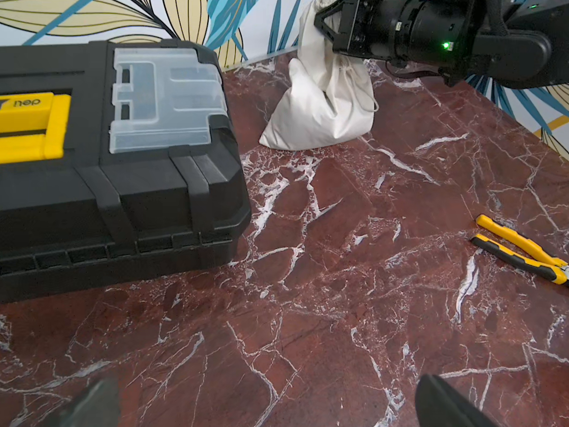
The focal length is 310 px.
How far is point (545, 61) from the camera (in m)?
0.26
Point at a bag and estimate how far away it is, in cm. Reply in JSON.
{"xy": [323, 113], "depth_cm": 45.0}
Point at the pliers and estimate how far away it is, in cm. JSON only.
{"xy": [546, 266], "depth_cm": 43.4}
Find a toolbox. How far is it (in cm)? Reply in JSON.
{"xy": [23, 173], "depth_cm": 23.3}
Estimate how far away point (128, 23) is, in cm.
49.4
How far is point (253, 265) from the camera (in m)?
0.41
